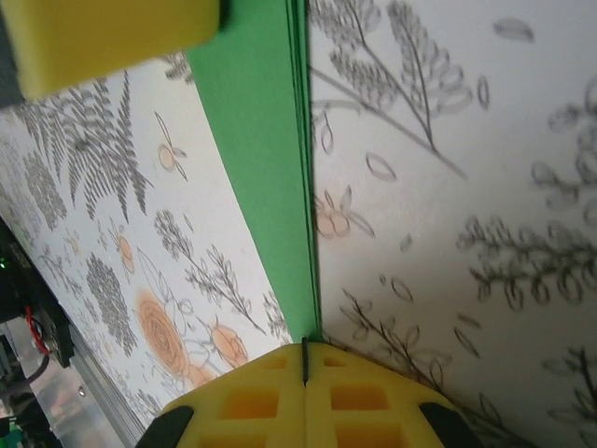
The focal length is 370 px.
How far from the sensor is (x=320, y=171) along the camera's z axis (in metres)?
0.074

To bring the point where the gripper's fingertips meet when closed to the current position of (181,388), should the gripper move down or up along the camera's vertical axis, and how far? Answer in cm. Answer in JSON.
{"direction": "down", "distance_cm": 4.1}

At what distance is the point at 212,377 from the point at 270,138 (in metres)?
0.104

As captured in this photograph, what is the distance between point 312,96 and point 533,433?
0.071 meters

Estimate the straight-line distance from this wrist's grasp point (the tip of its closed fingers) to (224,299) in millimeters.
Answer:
36

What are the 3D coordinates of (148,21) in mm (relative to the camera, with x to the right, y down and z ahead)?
(-27, -36, 65)

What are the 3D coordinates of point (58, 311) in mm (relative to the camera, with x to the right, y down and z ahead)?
(-207, 75, 308)

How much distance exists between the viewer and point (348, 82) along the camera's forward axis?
0.064 meters

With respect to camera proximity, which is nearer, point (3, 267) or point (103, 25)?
point (103, 25)

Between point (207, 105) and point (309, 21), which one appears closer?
point (309, 21)

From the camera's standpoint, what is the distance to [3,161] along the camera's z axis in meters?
0.290

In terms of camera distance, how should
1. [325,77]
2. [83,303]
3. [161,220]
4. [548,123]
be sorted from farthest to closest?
[83,303] → [161,220] → [325,77] → [548,123]

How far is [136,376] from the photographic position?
0.212m

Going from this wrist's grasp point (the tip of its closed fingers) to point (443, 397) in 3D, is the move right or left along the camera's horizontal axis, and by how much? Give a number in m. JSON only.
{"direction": "right", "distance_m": 0.026}

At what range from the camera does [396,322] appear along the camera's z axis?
0.239ft

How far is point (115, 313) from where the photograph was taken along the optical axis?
0.203 metres

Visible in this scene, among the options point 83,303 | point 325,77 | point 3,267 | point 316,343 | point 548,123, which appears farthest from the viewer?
point 3,267

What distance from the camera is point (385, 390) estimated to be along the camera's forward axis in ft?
0.226

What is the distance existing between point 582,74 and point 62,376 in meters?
0.479

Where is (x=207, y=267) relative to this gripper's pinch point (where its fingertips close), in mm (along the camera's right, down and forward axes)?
(-31, -22, 24)

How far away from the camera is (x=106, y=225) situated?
16.9cm

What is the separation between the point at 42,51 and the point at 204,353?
11.3 centimetres

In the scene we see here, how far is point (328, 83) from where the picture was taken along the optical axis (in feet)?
0.220

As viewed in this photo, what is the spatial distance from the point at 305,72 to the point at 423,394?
64 mm

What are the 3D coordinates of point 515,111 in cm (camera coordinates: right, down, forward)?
(2.9, -1.5, 4.9)

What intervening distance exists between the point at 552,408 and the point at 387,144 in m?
0.050
